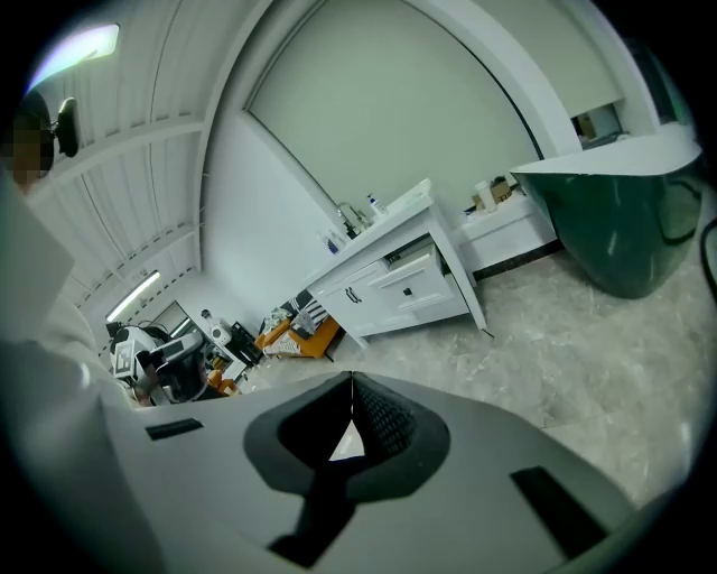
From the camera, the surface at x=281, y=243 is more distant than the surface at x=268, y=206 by 0.24 metres.
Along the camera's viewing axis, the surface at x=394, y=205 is 1.02 metres out.
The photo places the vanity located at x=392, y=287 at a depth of 0.68 metres.
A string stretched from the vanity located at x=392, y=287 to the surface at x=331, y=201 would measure 1.10 metres.
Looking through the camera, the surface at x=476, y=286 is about 1.09 metres away.
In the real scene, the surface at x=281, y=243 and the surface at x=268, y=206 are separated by 0.41 metres, point to point.
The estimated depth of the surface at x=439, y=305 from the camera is 0.85 metres.
